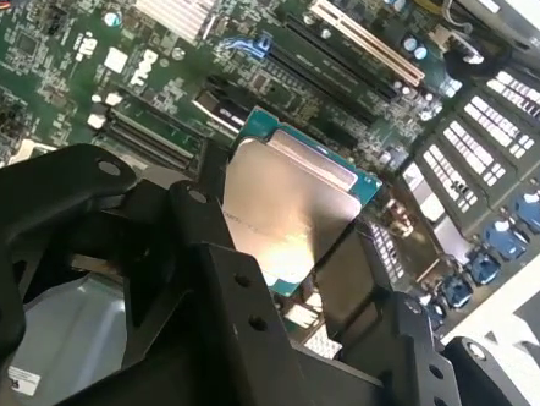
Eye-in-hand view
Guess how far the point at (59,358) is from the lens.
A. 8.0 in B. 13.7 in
B. 13.7 in
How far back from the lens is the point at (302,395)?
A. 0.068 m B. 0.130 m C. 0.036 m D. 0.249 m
A. 0.068 m
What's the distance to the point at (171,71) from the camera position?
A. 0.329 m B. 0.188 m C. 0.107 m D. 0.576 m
A. 0.329 m
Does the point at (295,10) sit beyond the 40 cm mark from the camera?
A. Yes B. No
B. No
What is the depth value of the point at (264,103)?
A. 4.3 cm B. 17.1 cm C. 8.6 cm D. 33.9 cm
D. 33.9 cm
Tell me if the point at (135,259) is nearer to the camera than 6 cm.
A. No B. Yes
A. No
